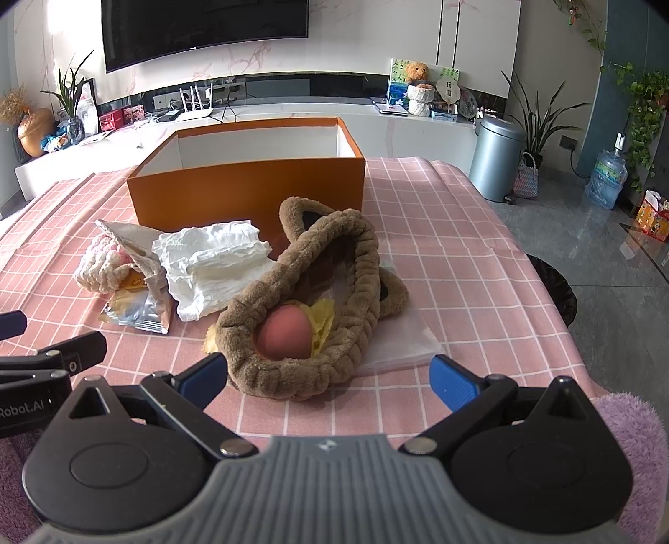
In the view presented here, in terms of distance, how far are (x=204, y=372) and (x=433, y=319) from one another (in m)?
0.271

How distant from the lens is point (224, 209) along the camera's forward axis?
36.6cm

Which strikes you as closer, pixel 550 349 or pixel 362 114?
pixel 550 349

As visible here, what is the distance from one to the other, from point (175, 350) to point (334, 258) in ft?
0.632

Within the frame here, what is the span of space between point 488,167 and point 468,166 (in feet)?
0.723

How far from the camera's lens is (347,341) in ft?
0.839

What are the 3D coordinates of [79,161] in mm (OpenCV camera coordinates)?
(-1584, -765, 1393)

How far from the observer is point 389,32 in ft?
4.077

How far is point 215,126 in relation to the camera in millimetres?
474

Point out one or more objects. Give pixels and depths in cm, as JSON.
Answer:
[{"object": "brown plush headband", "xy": [335, 272], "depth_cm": 34.0}, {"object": "pink checked tabletop", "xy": [439, 234], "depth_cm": 44.4}, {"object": "pink egg-shaped ball", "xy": [284, 337], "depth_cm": 24.8}]

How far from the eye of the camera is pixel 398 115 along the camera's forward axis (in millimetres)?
1411

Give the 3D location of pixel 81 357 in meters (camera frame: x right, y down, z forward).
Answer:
(-0.132, 0.040, 0.125)

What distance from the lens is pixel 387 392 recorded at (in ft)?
0.866

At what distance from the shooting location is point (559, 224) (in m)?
1.332

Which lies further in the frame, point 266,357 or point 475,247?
point 475,247

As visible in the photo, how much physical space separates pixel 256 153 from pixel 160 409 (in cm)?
52.9

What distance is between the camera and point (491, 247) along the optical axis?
0.428 meters

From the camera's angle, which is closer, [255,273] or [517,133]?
[255,273]
